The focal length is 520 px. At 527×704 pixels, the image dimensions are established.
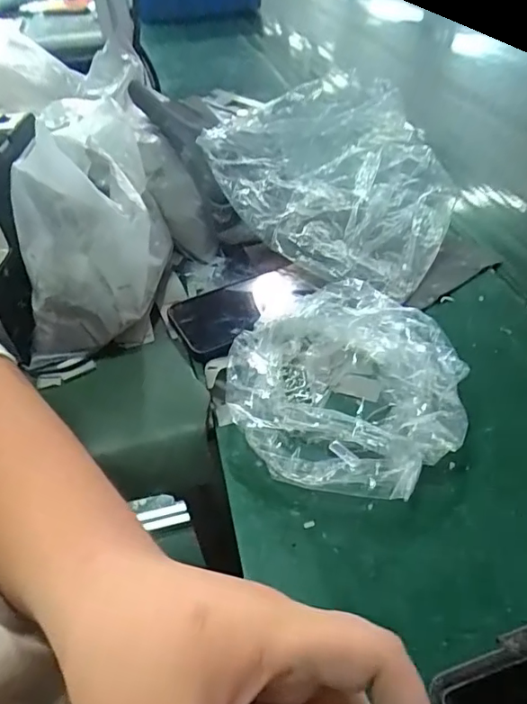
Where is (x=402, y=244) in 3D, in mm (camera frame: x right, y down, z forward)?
(140, -108, 521)

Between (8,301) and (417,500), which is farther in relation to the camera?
(8,301)

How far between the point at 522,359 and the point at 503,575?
0.571ft

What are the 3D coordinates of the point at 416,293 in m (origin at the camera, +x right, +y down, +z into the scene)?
(0.139, -0.053, 0.470)

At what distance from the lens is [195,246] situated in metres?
0.534

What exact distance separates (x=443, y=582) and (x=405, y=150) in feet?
1.350

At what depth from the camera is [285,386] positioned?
394 mm

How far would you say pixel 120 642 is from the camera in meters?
0.179

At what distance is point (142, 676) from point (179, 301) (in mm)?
351

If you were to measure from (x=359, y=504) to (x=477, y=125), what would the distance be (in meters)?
0.757

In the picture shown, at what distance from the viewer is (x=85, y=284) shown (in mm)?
404

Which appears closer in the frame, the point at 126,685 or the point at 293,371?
the point at 126,685

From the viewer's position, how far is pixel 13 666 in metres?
0.206

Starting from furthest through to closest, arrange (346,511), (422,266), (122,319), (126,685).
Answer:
1. (422,266)
2. (122,319)
3. (346,511)
4. (126,685)

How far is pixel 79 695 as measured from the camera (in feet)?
0.580

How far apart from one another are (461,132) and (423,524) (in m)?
0.744

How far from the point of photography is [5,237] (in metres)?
0.409

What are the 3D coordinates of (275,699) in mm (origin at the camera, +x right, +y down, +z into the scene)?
(4, 118, 176)

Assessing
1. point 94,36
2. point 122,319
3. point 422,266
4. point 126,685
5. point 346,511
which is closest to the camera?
point 126,685

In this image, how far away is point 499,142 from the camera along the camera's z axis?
2.983ft

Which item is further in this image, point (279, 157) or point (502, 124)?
point (502, 124)

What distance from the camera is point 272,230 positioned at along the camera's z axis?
50.8cm
